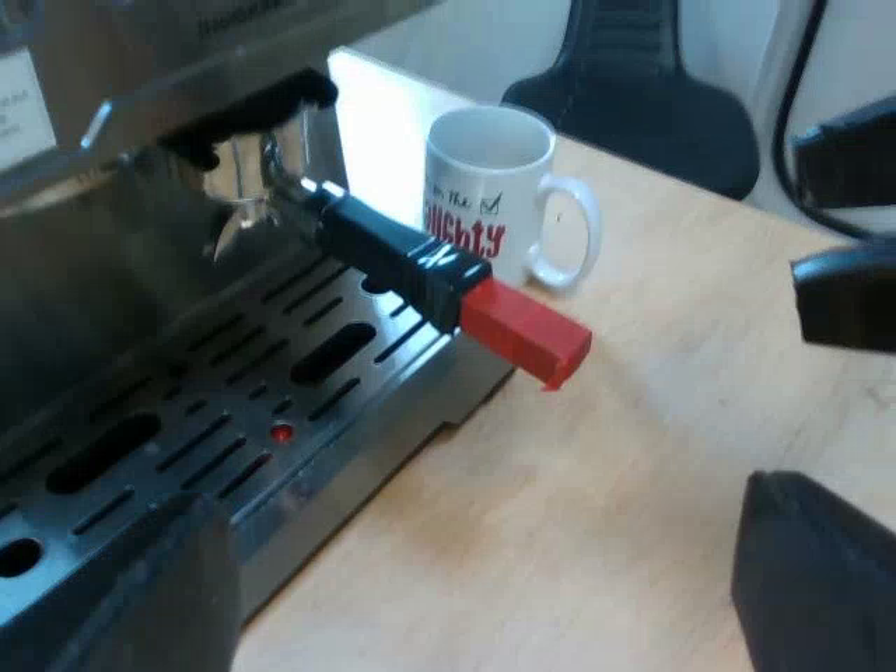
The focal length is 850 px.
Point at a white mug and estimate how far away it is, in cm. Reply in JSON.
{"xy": [490, 153], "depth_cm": 56.2}
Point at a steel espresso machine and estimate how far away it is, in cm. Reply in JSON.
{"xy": [216, 388], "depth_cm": 40.5}
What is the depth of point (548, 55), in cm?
142.3
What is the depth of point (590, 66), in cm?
124.5
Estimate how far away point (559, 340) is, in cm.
29.4
